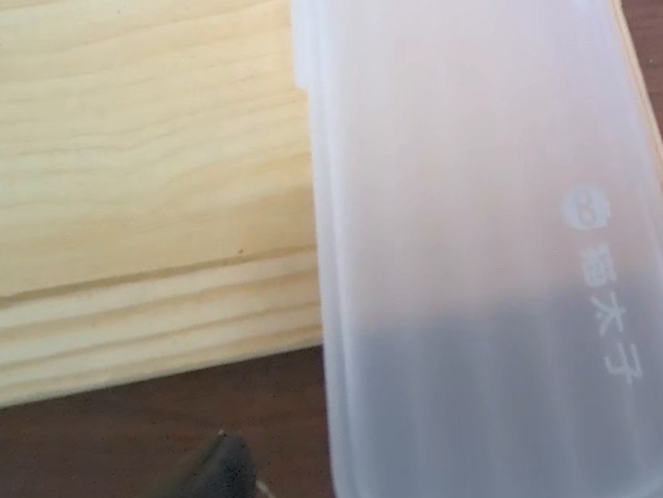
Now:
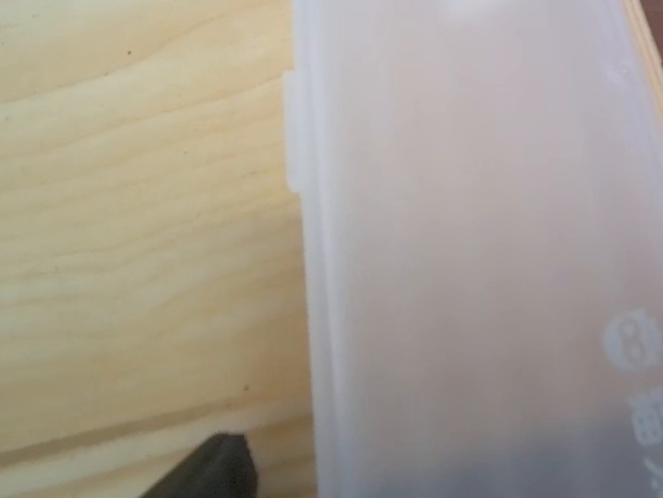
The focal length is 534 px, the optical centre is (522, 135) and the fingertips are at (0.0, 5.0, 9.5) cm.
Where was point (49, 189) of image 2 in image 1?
[72, 79]
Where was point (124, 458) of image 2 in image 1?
[135, 299]
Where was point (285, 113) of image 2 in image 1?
[292, 21]
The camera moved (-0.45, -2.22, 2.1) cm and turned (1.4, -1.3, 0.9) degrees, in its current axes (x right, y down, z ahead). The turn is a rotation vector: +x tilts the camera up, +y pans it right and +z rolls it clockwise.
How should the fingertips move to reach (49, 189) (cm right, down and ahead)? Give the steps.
In image 1: (72, 79)
Lens distortion: small, but non-square pixels can throw off triangulation
Depth ≈ 12.5 cm
Right of the camera ≈ -11.1 cm
Down from the camera ≈ 1.1 cm
Offset = (right, down, depth) - fingertips = (-11.1, 1.1, 12.5) - (0.0, 5.0, 9.5) = (-11.1, -3.9, 3.0) cm
If I closed now, would that point be between the fingertips? no
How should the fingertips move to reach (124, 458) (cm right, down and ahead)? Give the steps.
In image 1: (135, 299)
Lens distortion: small
Without the rotation = (135, 299) rotated by (-1.4, 1.3, -0.9) degrees = (153, 317)
Parallax in y = 317 - 458 = -141 px
Pixels from centre = 317 - 135 = 182 px
Depth = (focal length · move down - pixels from centre · move ahead) / parallax = (534 · (-2.22) - 182 · 2.1) / (-141) = (-1185.48 - 382.2) / (-141) = -1567.68 / (-141) = 11.1 cm
Right of the camera ≈ -8.3 cm
Down from the camera ≈ 6.3 cm
Offset = (right, down, depth) - fingertips = (-8.3, 6.3, 11.1) - (0.0, 5.0, 9.5) = (-8.3, 1.3, 1.6) cm
If I closed now, would that point be between the fingertips? no
